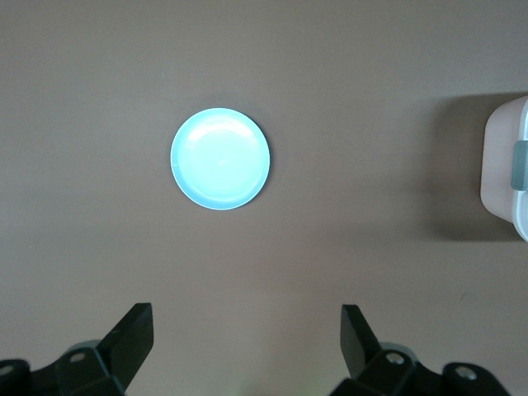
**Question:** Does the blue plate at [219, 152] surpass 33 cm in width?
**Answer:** no

